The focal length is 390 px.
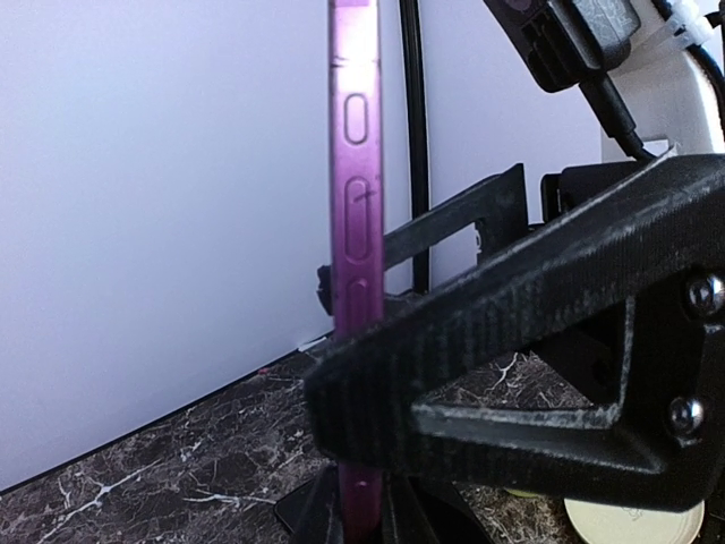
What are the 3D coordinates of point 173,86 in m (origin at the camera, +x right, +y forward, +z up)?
(-0.262, 0.479, 0.272)

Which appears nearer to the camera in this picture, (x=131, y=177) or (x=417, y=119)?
(x=131, y=177)

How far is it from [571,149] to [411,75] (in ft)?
1.254

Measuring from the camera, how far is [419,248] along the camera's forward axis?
133 millimetres

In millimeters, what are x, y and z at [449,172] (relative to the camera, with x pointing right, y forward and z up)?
(211, 824, 223)

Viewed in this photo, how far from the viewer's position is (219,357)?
0.640 metres

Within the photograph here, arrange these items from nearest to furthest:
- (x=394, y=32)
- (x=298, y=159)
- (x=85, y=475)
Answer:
1. (x=85, y=475)
2. (x=298, y=159)
3. (x=394, y=32)

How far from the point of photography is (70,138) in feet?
1.319

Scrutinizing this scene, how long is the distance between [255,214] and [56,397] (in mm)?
443

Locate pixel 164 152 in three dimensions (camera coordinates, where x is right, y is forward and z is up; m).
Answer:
(-0.274, 0.501, 0.176)

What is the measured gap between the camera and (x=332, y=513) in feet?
0.220

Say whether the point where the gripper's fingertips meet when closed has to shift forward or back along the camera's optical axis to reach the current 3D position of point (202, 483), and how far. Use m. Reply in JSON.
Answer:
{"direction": "forward", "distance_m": 0.356}

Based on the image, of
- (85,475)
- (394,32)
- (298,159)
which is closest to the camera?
(85,475)

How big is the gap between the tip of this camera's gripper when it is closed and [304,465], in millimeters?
442

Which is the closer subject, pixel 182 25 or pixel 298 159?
pixel 182 25

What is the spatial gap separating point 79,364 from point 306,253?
0.442 metres

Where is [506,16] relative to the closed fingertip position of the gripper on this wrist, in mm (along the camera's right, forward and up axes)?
(45, 4, 134)

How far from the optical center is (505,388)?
58.0cm

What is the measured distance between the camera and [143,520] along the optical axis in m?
0.381

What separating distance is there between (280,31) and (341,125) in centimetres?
65.5

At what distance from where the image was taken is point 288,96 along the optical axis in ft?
2.013

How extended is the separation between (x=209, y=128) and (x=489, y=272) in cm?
58.4

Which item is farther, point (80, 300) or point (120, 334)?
point (120, 334)

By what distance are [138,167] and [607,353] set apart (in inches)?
22.36

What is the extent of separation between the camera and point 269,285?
2.236 ft

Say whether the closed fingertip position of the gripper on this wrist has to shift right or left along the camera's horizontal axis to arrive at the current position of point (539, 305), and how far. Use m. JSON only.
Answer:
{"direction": "right", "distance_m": 0.022}

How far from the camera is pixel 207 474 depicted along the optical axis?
18.20 inches
